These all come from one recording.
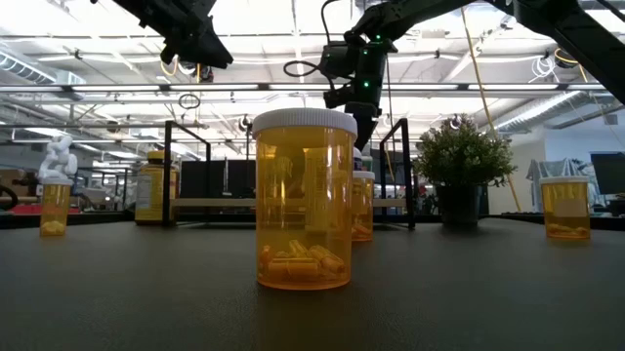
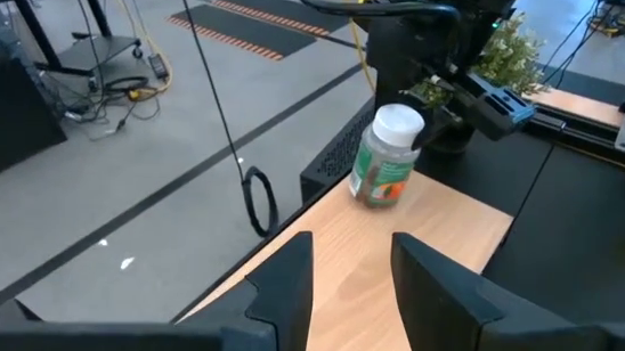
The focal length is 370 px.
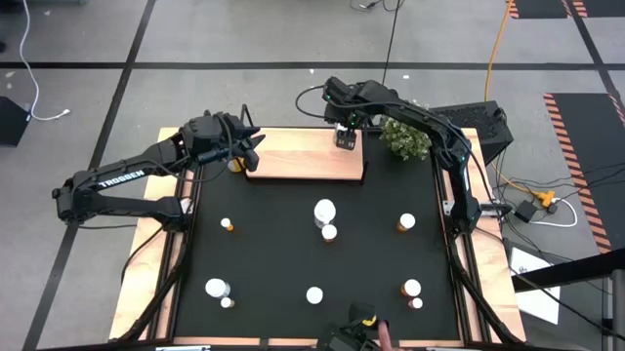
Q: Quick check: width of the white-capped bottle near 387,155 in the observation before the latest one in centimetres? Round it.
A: 6
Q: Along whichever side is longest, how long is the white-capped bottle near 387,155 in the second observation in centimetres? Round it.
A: 12
